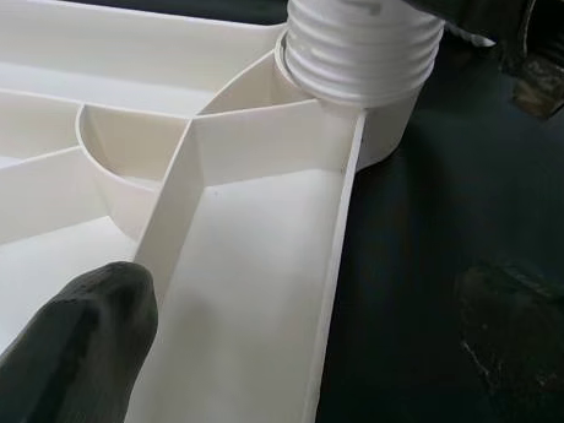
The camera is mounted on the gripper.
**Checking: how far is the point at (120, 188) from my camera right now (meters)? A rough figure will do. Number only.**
0.16

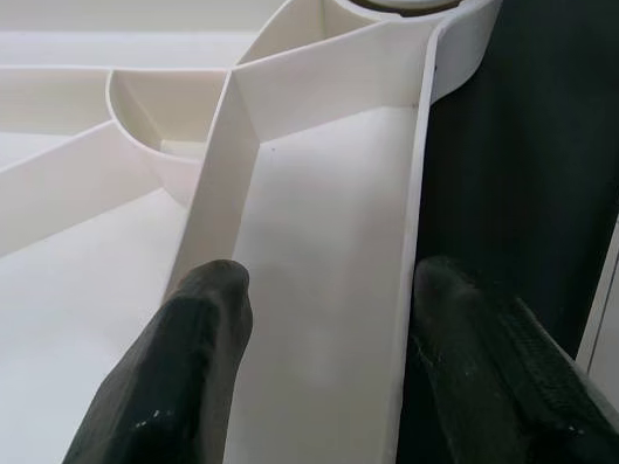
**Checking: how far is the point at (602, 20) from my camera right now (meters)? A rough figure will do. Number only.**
0.17

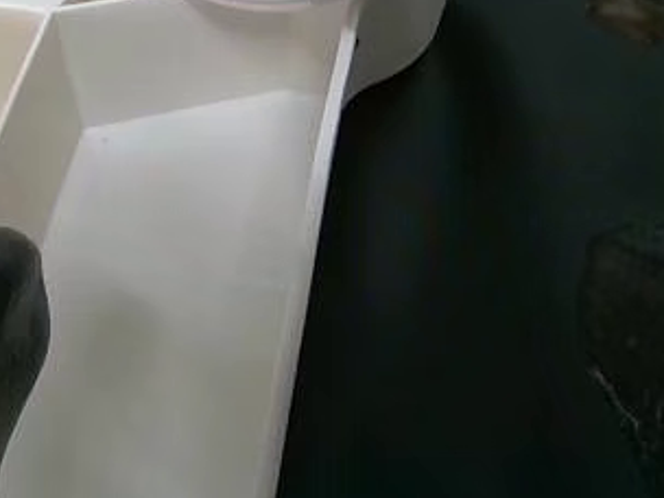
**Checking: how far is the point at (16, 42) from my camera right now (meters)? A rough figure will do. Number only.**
0.16

